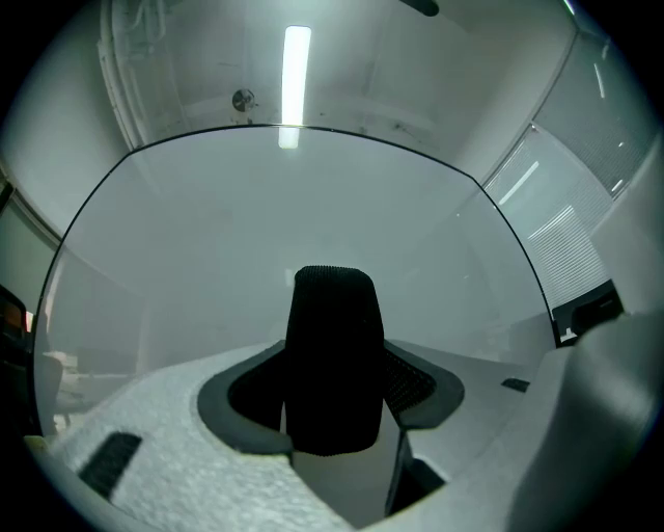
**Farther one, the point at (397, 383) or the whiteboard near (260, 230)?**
whiteboard near (260, 230)

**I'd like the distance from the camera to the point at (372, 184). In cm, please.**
21.6

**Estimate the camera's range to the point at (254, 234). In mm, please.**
139

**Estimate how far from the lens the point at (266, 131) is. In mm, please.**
261

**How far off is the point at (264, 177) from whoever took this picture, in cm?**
17.9

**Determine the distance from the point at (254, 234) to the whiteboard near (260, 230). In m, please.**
0.007

